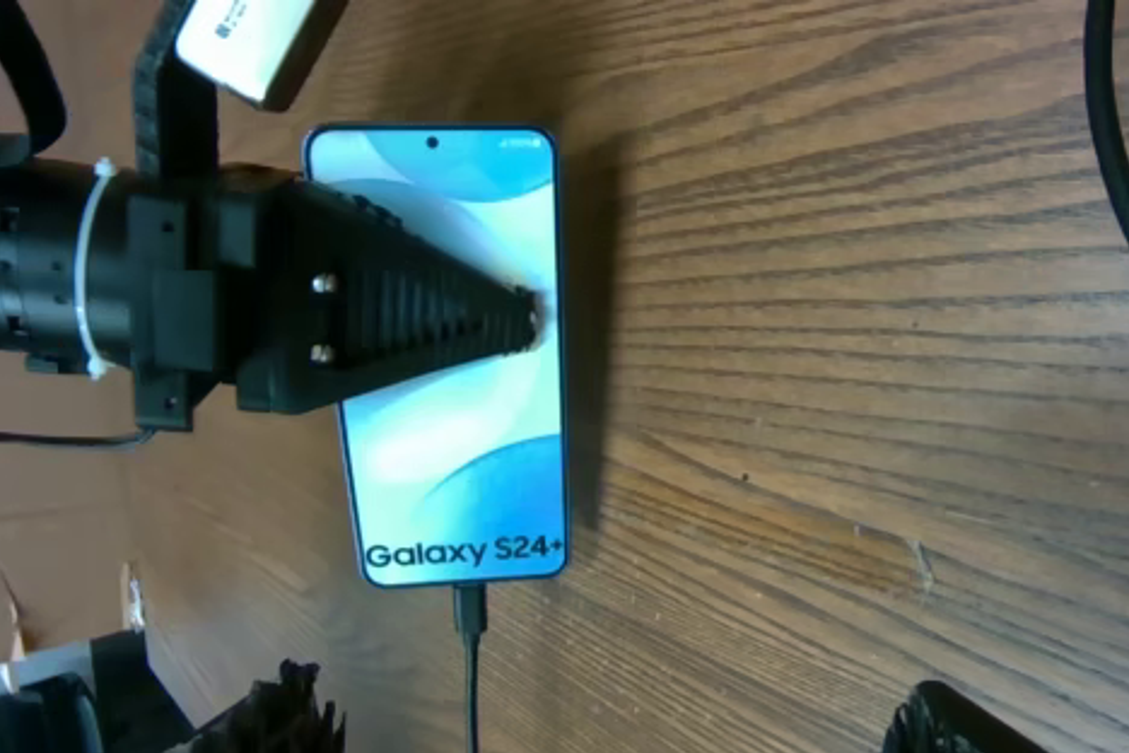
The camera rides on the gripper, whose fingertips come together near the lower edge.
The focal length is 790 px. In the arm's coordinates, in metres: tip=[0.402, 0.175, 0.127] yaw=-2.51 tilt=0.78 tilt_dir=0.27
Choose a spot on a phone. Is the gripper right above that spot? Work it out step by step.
Phone: at (452, 435)
Spot straight below the gripper: (1011, 502)
Error right in the picture: about -0.159 m
Error up in the picture: about 0.003 m
Picture right, in the arm's axes = (cos(yaw), sin(yaw)) = (cos(-2.51), sin(-2.51)) = (-0.807, -0.590)
Picture up, in the arm's axes = (-sin(yaw), cos(yaw)) = (0.590, -0.807)
Move = error right * picture right + error up * picture up = -0.159 * (-0.807, -0.590) + 0.003 * (0.590, -0.807) = (0.130, 0.091) m
New position = tip + move = (0.402, 0.175) + (0.130, 0.091) = (0.532, 0.266) m
Length of the move = sqrt(0.130^2 + 0.091^2) = 0.159 m
Lined up (within 0.02 m)? 0.159 >= 0.02, so no
